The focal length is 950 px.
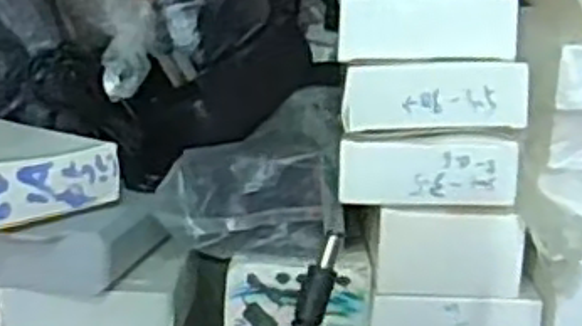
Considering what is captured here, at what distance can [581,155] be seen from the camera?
0.431 metres

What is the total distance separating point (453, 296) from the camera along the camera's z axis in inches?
17.37

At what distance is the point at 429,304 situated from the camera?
0.443m

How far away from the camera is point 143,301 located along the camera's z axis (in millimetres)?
431

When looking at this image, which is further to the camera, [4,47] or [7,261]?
[4,47]

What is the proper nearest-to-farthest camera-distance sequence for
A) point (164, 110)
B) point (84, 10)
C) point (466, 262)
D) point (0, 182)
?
point (0, 182) < point (466, 262) < point (164, 110) < point (84, 10)

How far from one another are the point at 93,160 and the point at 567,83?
0.212 meters

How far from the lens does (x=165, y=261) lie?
0.473 metres

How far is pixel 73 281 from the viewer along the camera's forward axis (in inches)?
16.76

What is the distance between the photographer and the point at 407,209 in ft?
1.411

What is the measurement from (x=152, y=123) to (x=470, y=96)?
6.64 inches

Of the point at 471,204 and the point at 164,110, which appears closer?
the point at 471,204

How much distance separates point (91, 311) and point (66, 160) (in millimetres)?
70

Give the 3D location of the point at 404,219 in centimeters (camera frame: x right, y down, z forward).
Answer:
(5.1, 2.6, 43.2)

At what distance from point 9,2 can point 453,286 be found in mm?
280

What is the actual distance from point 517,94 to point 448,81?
0.099 ft

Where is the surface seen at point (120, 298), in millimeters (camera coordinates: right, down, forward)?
(-78, 62, 430)

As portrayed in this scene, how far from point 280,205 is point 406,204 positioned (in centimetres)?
6.4

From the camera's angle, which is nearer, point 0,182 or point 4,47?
point 0,182

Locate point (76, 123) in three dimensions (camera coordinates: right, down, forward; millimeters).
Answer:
(-118, -22, 523)

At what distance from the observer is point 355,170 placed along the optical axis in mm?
428

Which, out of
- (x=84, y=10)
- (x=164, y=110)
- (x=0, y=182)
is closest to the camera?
(x=0, y=182)

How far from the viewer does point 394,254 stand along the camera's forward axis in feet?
1.432
